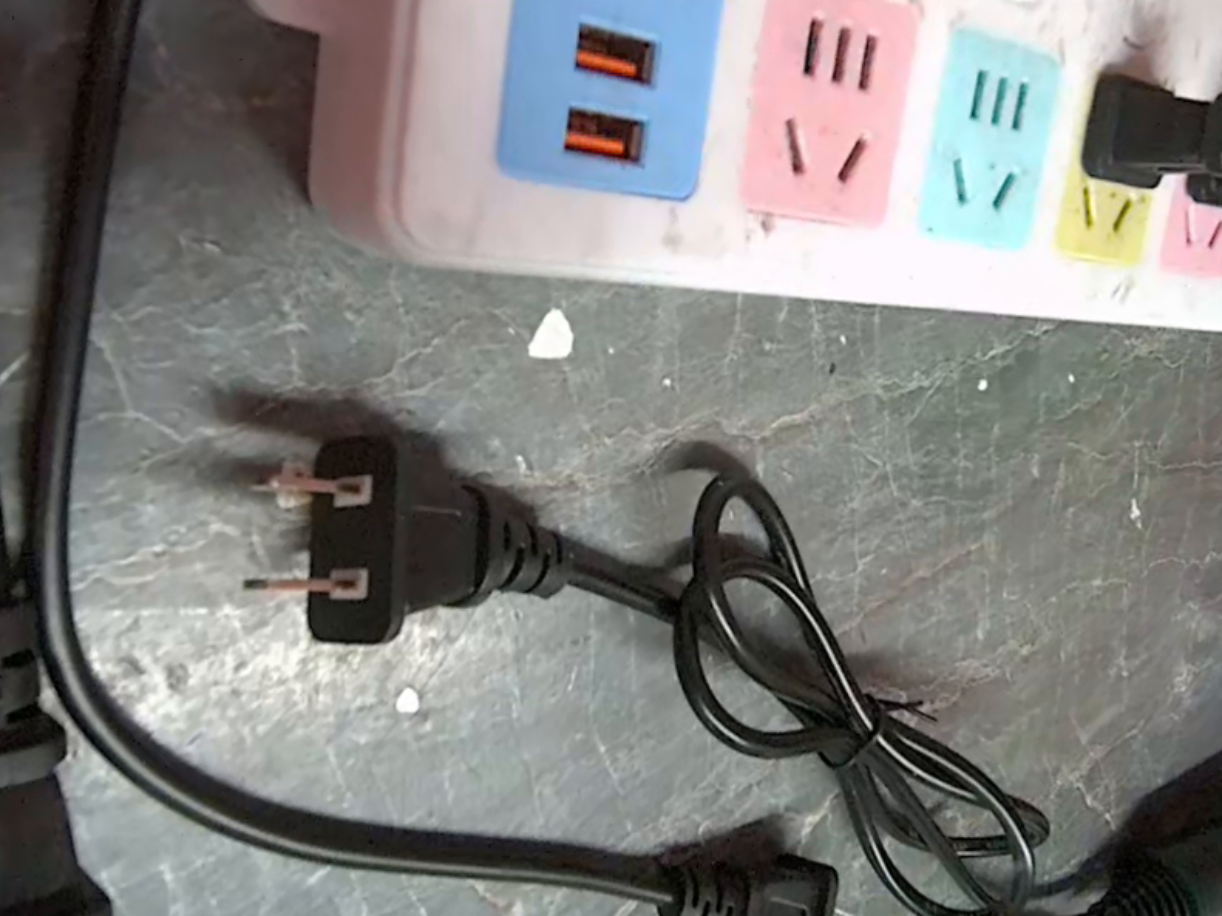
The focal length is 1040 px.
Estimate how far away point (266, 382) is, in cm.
15.3
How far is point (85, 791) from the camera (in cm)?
15.0
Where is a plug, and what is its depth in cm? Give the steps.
Location: (420, 538)
Endpoints: (368, 436), (417, 610)
Size in pixels = sqrt((417 - 368)**2 + (610 - 436)**2) = 181 px
Real size ~ 2.5 cm
Distance from the camera = focal length * real size / size in pixels = 1040 * 2.5 / 181 = 14.4 cm
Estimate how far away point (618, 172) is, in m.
0.144
